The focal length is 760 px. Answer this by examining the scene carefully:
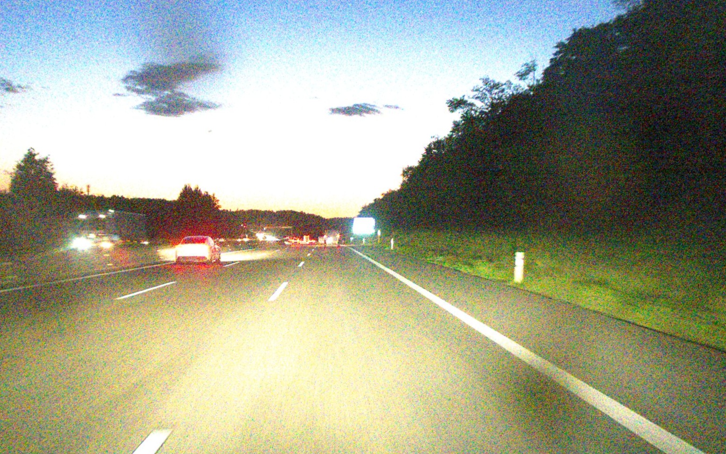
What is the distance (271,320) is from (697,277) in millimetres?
10990

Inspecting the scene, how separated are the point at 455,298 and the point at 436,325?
17.9 ft

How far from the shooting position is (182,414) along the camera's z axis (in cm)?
635

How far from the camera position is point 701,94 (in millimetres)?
40460

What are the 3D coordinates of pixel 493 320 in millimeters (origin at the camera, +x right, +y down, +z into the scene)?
(2388, 1621, 13946)

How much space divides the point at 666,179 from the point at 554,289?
39.6 ft

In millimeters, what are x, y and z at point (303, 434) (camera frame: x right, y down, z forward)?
(-459, 1536, 5894)

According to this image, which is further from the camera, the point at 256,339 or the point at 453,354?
the point at 256,339

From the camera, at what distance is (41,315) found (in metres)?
13.8

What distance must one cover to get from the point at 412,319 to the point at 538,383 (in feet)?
19.2

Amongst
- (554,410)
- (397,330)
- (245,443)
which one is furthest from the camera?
(397,330)

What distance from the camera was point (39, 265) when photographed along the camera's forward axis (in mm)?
25233

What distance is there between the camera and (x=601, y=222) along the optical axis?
106 ft

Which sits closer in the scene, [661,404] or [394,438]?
[394,438]

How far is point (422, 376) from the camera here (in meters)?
8.32

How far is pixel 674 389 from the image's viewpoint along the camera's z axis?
311 inches

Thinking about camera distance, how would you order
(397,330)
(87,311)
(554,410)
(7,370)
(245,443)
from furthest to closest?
1. (87,311)
2. (397,330)
3. (7,370)
4. (554,410)
5. (245,443)

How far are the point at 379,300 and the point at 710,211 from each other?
43.0ft

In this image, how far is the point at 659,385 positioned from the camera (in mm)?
8077

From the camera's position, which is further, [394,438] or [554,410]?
[554,410]

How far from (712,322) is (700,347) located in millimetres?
1832

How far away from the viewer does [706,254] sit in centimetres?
2125

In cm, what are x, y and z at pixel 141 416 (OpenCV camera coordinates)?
(-185, 150, 627)
